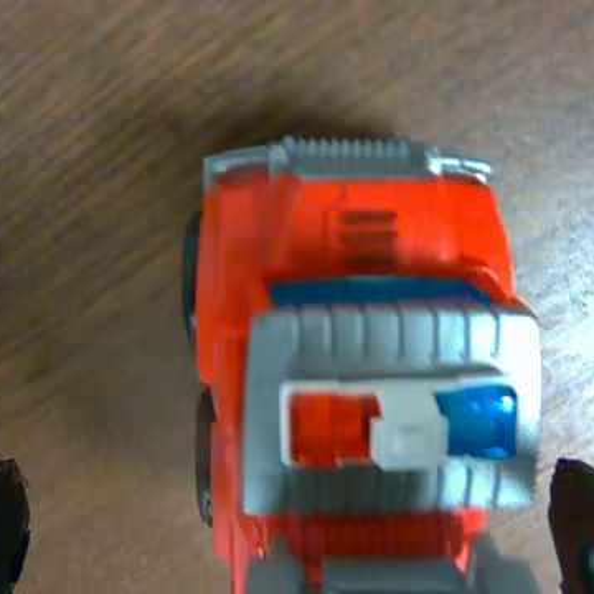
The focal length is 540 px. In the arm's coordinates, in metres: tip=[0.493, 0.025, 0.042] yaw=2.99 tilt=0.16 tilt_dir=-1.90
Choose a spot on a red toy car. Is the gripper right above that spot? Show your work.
Red toy car: pixel (365, 330)
Where the gripper would land: (272, 491)
Error right in the image ≈ 0.011 m
Error up in the image ≈ 0.036 m
Image right, in the arm's axes = (cos(yaw), sin(yaw)) = (cos(2.99), sin(2.99)) = (-0.989, 0.151)
Image up, in the arm's axes = (-sin(yaw), cos(yaw)) = (-0.151, -0.989)
Move = error right × image right + error up × image up = 0.011 × (-0.989, 0.151) + 0.036 × (-0.151, -0.989) = (-0.016, -0.034) m
Target = tip + move = (0.493, 0.025) + (-0.016, -0.034) = (0.477, -0.009) m
Length of the move = √((-0.016)² + (-0.034)²) = 0.038 m
Lined up (within 0.02 m)? 0.038 ≥ 0.02, so no
